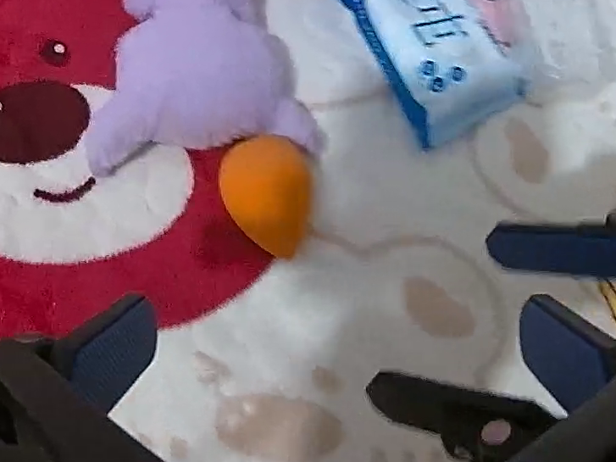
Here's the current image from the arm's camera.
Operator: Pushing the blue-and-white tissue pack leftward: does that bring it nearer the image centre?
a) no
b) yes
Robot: b) yes
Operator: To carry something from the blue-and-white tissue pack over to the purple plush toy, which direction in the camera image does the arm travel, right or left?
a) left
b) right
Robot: a) left
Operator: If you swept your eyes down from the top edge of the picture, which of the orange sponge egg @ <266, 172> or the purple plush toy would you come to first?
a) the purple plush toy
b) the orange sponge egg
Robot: a) the purple plush toy
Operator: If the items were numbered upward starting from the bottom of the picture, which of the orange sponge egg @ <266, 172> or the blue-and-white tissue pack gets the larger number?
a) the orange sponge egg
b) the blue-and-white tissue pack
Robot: b) the blue-and-white tissue pack
